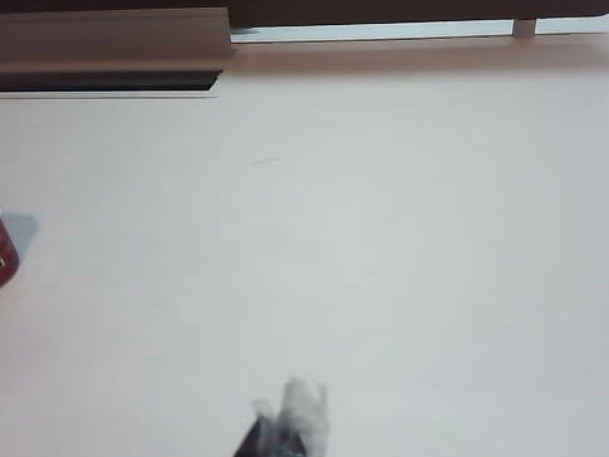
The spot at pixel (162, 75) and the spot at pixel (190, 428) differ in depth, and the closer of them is the spot at pixel (190, 428).
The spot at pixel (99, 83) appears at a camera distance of 23.8in.
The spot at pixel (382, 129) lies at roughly 18.5in from the camera.
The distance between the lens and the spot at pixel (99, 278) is 13.7in.
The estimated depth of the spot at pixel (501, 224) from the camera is 13.9in.
